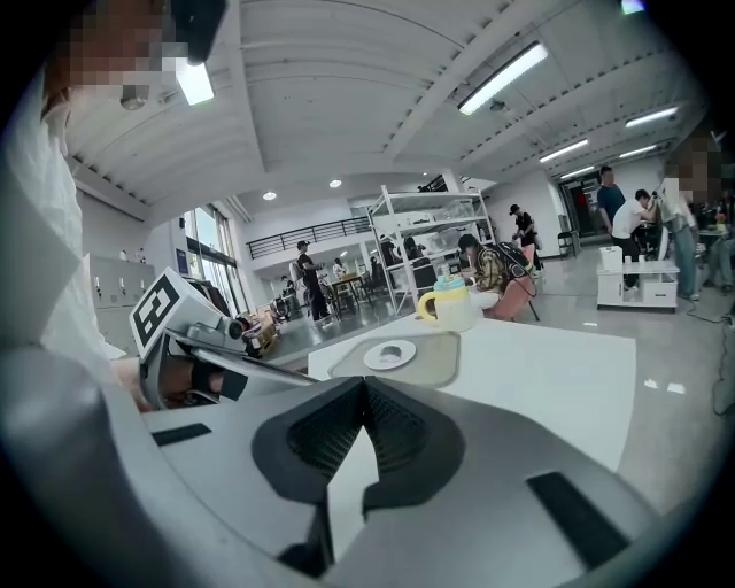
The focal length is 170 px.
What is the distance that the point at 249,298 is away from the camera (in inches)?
202.57

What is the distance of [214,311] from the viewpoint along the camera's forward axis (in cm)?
14.7

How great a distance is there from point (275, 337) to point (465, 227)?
3.840 meters

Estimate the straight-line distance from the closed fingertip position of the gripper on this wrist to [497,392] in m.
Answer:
0.299

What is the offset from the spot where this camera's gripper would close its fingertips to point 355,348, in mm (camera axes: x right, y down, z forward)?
(-40, 164, 522)

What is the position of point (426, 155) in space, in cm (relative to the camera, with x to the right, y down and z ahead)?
(113.0, -259.9, 277.0)

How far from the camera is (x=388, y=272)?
2.597 meters

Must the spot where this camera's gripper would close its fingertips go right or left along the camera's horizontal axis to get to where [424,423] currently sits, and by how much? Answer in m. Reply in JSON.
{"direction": "right", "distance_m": 0.029}

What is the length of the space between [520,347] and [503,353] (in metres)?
0.047

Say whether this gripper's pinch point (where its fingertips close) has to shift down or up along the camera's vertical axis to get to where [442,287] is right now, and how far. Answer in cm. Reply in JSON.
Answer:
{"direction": "up", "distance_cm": 6.1}

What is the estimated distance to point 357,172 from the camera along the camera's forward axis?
7.948ft

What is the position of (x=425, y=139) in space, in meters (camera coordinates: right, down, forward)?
(0.957, -2.514, 2.283)

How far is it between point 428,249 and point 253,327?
10.318 feet

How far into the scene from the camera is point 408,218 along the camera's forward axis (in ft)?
8.213

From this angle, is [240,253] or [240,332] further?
[240,253]

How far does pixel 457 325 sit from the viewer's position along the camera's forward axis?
507 millimetres

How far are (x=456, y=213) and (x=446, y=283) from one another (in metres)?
2.575

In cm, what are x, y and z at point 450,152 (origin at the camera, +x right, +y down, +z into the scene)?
(164.7, -275.4, 273.3)

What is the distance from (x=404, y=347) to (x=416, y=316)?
0.320 meters

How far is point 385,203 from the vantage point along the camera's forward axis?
214.8 cm

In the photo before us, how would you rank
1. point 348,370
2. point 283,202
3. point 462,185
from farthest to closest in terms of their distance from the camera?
point 283,202, point 462,185, point 348,370

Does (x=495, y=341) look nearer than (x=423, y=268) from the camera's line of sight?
Yes

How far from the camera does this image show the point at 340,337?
2506mm

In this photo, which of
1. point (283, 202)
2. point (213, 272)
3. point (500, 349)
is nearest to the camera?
point (500, 349)

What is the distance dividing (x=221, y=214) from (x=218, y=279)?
2442mm

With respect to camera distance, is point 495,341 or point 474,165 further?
point 474,165

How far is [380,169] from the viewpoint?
2533 mm
